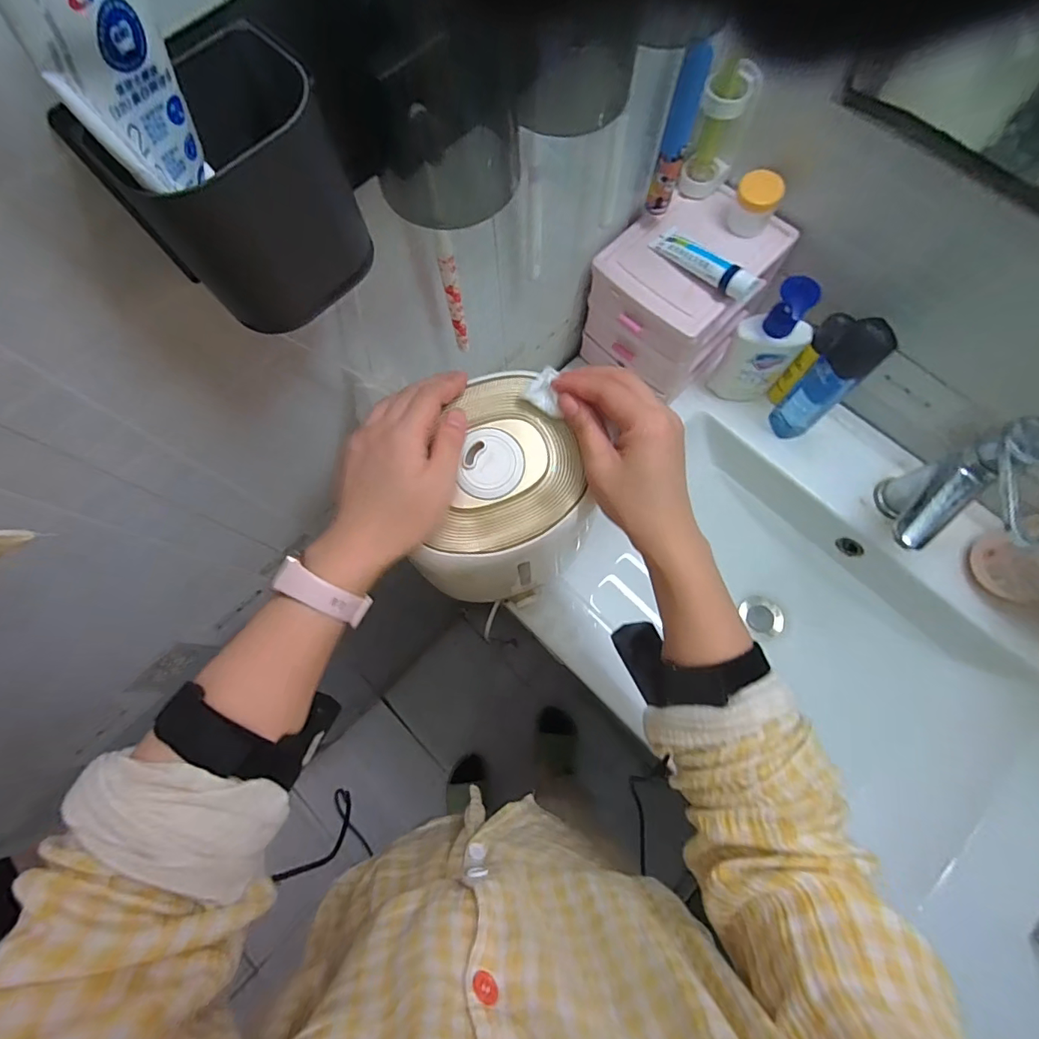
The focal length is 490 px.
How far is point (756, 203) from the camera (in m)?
0.458
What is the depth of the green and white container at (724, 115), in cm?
45.7
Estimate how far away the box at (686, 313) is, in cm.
55.2
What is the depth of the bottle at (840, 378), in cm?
52.4
